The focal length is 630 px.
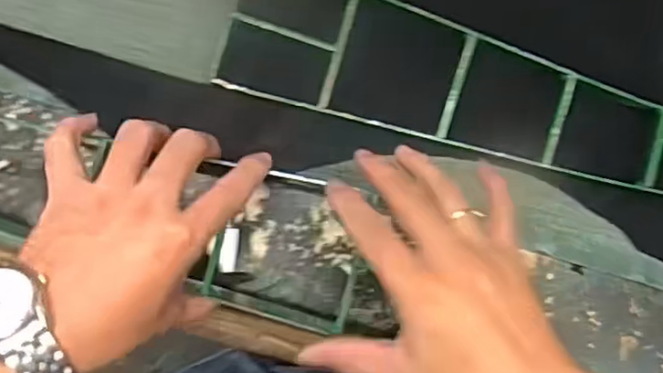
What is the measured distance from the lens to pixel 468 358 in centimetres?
32.7

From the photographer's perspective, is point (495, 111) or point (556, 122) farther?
point (495, 111)

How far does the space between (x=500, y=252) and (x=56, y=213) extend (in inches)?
9.66

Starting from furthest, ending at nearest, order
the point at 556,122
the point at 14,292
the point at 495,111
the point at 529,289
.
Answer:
1. the point at 495,111
2. the point at 556,122
3. the point at 529,289
4. the point at 14,292

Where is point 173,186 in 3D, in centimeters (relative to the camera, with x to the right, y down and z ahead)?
(-8.7, 0.0, 35.6)

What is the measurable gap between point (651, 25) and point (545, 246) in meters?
0.217

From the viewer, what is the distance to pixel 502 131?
66.3 cm

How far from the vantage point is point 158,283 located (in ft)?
1.116

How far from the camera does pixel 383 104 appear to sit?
0.568 m

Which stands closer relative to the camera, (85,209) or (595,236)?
(85,209)

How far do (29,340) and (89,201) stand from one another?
3.05 inches

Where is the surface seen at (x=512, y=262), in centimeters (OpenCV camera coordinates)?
(10.5, 4.4, 35.5)

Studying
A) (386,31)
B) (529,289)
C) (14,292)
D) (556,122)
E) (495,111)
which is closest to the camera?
(14,292)

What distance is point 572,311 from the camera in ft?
1.749

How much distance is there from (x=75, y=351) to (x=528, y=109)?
0.487 metres

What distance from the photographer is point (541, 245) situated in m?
0.507

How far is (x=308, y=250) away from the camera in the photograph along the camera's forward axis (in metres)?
0.526

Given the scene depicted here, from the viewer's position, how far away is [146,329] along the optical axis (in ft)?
1.140

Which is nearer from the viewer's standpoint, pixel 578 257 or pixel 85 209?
pixel 85 209

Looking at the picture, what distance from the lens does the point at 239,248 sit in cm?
52.3

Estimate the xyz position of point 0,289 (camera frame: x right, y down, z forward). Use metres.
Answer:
(-0.157, 0.049, 0.314)

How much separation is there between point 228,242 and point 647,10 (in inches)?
16.18

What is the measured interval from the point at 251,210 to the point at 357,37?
18.2 cm
